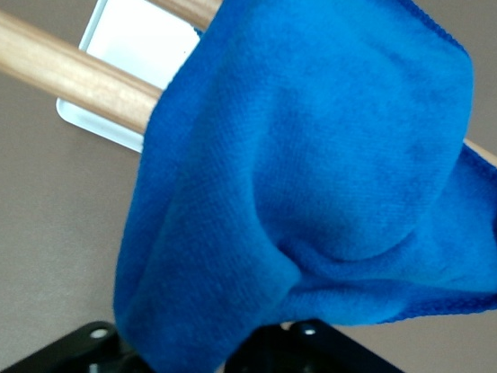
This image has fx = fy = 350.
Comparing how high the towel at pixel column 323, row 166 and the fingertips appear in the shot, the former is higher.
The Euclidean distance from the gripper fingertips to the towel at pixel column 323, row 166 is 0.10 m.
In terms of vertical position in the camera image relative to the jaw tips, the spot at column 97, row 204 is further up.
